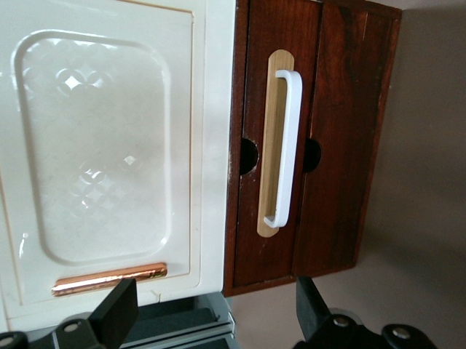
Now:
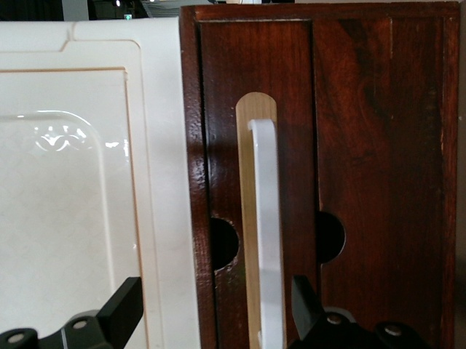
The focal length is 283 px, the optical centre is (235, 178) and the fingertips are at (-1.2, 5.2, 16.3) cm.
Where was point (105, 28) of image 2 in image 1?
out of view
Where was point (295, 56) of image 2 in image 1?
[309, 27]
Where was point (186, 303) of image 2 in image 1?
[219, 199]
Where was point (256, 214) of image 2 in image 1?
[282, 137]
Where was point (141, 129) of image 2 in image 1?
[200, 64]
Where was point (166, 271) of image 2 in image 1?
[207, 175]
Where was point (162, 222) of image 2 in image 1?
[209, 139]
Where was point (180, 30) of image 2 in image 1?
out of view
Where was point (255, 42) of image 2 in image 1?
[286, 11]
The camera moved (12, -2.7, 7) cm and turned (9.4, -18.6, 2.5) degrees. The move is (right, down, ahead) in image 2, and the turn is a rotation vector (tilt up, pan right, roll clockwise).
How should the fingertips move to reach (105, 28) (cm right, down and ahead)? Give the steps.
In image 1: out of view, so can't triangulate
Estimated depth ≈ 19.6 cm
Right of the camera = (x - centre x) * depth / focal length = (105 - 235) * 19.6 / 283 = -9.0 cm
Down from the camera = (y - centre y) * depth / focal length = (28 - 178) * 19.6 / 283 = -10.4 cm
From the fingertips = (right, down, depth) - fingertips = (-9.0, -10.4, 19.6) - (-1.2, 5.2, 16.3) = (-7.8, -15.6, 3.3) cm
Between the fingers? no
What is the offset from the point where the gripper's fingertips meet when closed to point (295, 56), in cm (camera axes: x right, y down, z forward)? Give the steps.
In image 1: (309, 27)
Lens distortion: small
Corrected for the turn = (309, 27) rotated by (-9.4, 18.6, -2.5) degrees = (403, 61)
Disparity in x = 403 - 295 = 108 px
Pixels from centre = 403 - 235 = 168 px
Depth = (focal length * move right - pixels from centre * move ahead) / disparity = (283 * 12 - 168 * 7) / 108 = (3396 - 1176) / 108 = 2220 / 108 = 20.6 cm
Right of the camera = (x - centre x) * depth / focal length = (295 - 235) * 20.6 / 283 = 4.4 cm
Down from the camera = (y - centre y) * depth / focal length = (56 - 178) * 20.6 / 283 = -8.9 cm
From the fingertips = (right, down, depth) - fingertips = (4.4, -8.9, 20.6) - (-1.2, 5.2, 16.3) = (5.6, -14.1, 4.3) cm
Between the fingers? no
